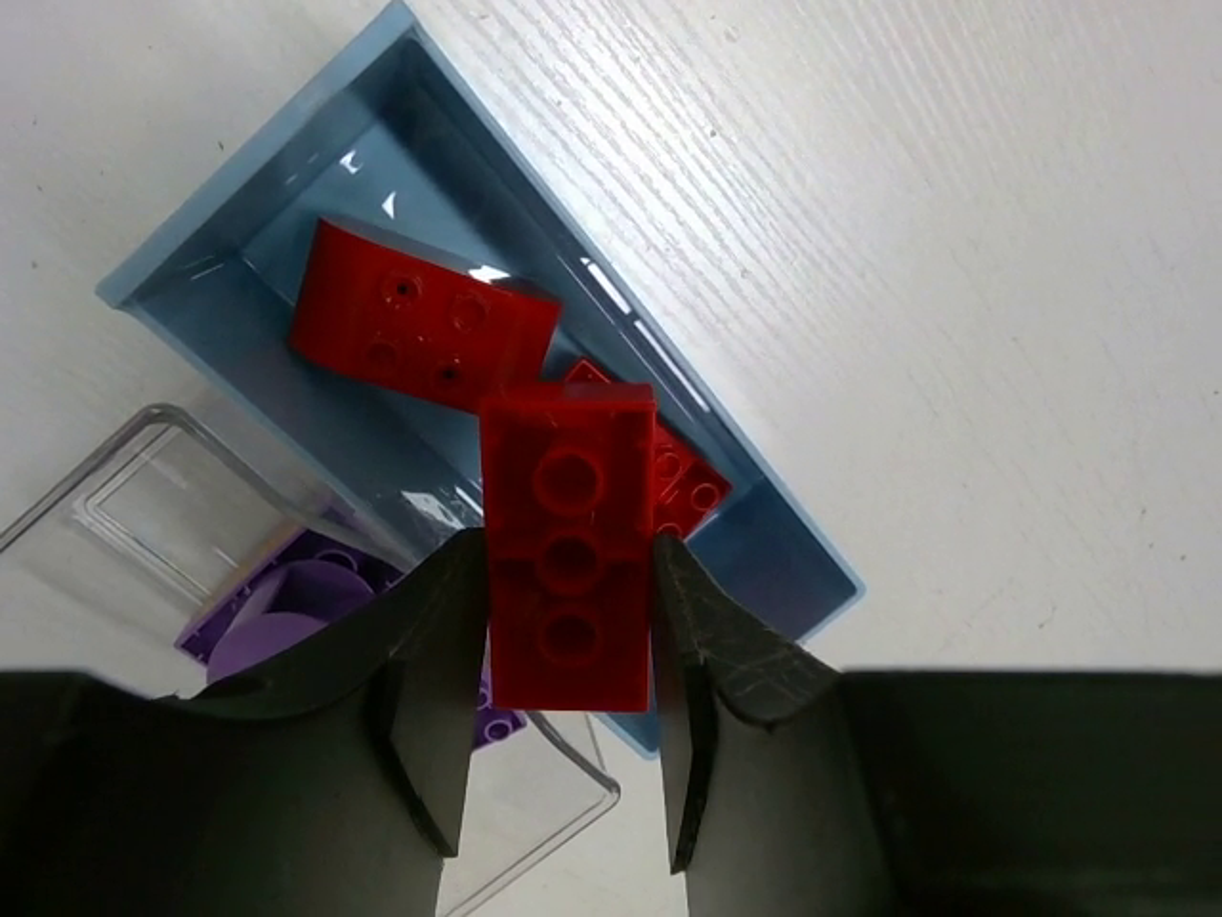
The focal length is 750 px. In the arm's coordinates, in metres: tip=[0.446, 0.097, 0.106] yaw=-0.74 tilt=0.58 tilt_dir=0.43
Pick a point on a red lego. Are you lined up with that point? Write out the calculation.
Red lego: at (401, 316)
Going straight down, the gripper lands at: (569, 550)
Gap right in the picture ≈ -0.028 m
Gap up in the picture ≈ 0.039 m
Picture right, in the arm's axes = (cos(yaw), sin(yaw)) = (cos(-0.74), sin(-0.74)) = (0.738, -0.674)
Picture up, in the arm's axes = (-sin(yaw), cos(yaw)) = (0.674, 0.738)
Move = gap right × picture right + gap up × picture up = -0.028 × (0.738, -0.674) + 0.039 × (0.674, 0.738) = (0.006, 0.048) m
New position = tip + move = (0.446, 0.097) + (0.006, 0.048) = (0.452, 0.145) m
Length of the move = √(0.006² + 0.048²) = 0.048 m
Lined up (within 0.02 m)? 0.048 ≥ 0.02, so no
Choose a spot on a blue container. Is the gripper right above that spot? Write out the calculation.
Blue container: at (388, 144)
Going straight down, the gripper lands at: (569, 550)
Gap right in the picture ≈ -0.028 m
Gap up in the picture ≈ 0.078 m
Picture right, in the arm's axes = (cos(yaw), sin(yaw)) = (cos(-0.74), sin(-0.74)) = (0.738, -0.674)
Picture up, in the arm's axes = (-sin(yaw), cos(yaw)) = (0.674, 0.738)
Move = gap right × picture right + gap up × picture up = -0.028 × (0.738, -0.674) + 0.078 × (0.674, 0.738) = (0.032, 0.076) m
New position = tip + move = (0.446, 0.097) + (0.032, 0.076) = (0.478, 0.173) m
Length of the move = √(0.032² + 0.076²) = 0.082 m
Lined up (within 0.02 m)? 0.082 ≥ 0.02, so no
